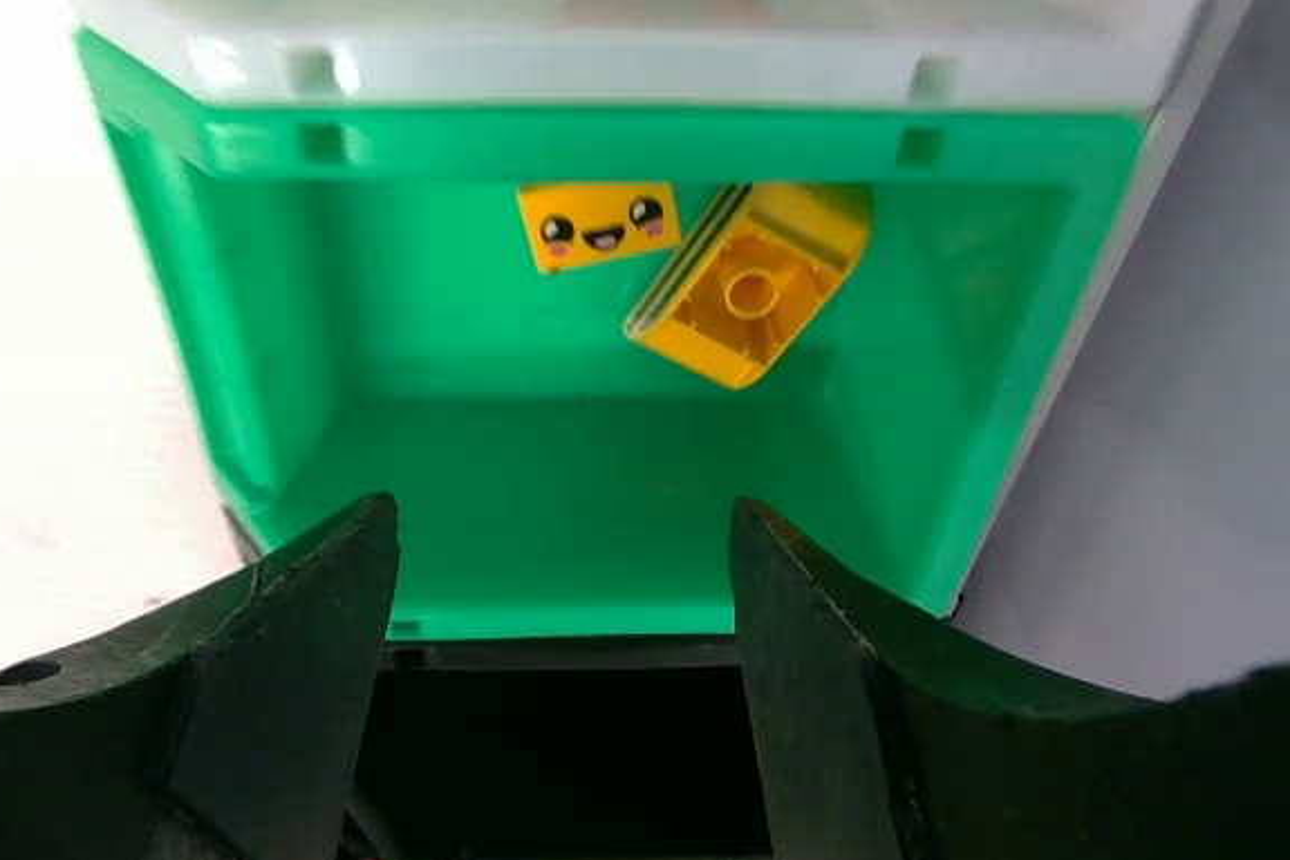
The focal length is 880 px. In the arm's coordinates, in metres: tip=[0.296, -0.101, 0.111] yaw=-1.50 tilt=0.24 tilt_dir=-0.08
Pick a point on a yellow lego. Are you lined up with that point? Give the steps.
Yellow lego: at (776, 247)
Spot straight below the gripper: (560, 257)
Gap right in the image ≈ 0.050 m
Gap up in the image ≈ 0.011 m
Image right, in the arm's axes = (cos(yaw), sin(yaw)) = (cos(-1.50), sin(-1.50)) = (0.071, -0.997)
Image up, in the arm's axes = (-sin(yaw), cos(yaw)) = (0.997, 0.071)
Move = gap right · image right + gap up · image up = 0.050 · (0.071, -0.997) + 0.011 · (0.997, 0.071) = (0.015, -0.049) m
New position = tip + move = (0.296, -0.101) + (0.015, -0.049) = (0.311, -0.150) m
Length of the move = √(0.015² + (-0.049)²) = 0.051 m
Lined up (within 0.02 m)? 0.051 ≥ 0.02, so no
